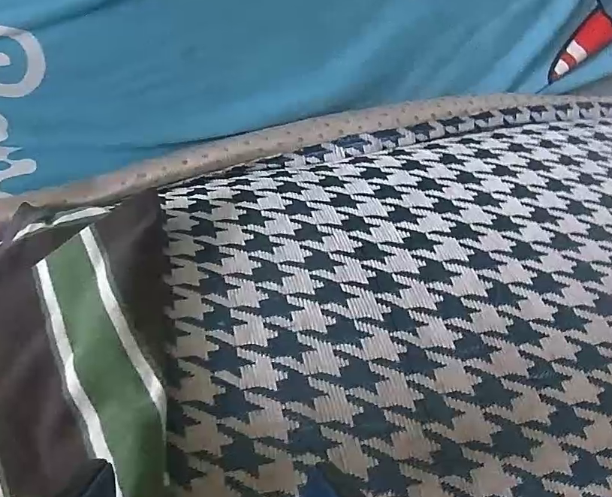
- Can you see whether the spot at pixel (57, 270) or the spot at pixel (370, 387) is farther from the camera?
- The spot at pixel (57, 270).
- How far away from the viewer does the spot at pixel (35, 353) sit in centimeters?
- 21.7 cm.
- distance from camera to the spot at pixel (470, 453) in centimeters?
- 18.4 cm.
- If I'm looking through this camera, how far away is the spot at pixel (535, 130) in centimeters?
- 35.4 cm.
